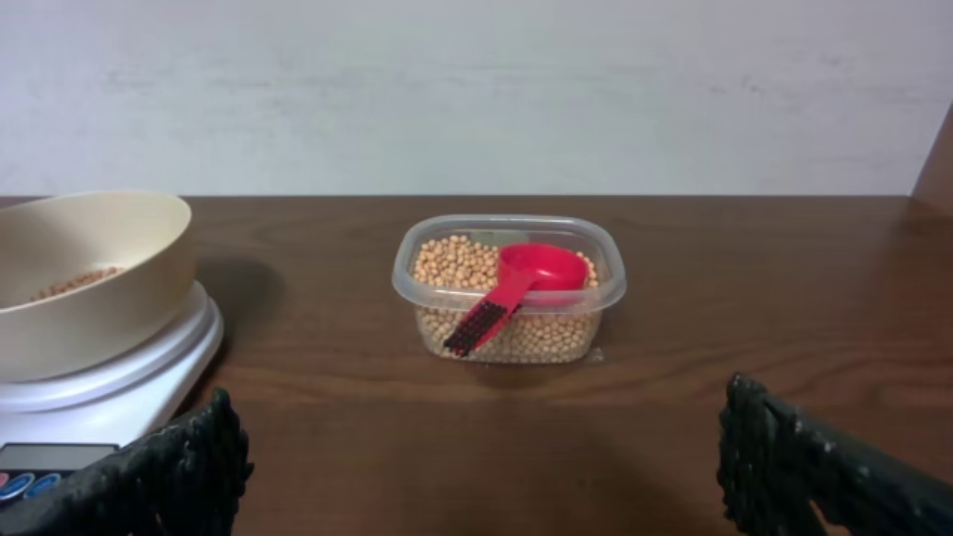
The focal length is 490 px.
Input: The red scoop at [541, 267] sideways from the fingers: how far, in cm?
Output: Right by 4.8 cm
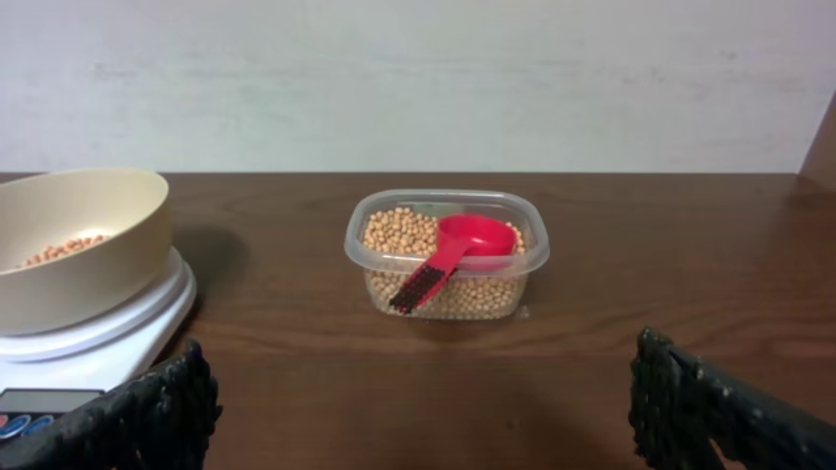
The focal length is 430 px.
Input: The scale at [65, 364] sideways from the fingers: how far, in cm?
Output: Left by 23.9 cm
